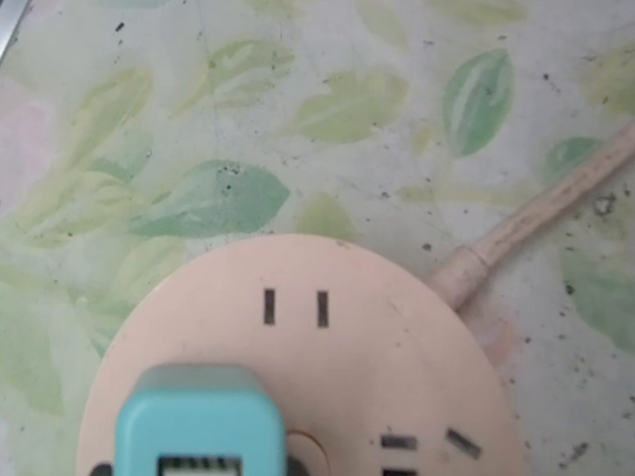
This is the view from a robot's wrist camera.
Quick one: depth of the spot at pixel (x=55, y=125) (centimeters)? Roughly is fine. Approximately 16cm.
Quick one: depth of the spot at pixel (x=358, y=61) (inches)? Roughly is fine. Somewhere near 7in.
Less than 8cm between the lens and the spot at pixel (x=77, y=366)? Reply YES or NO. NO
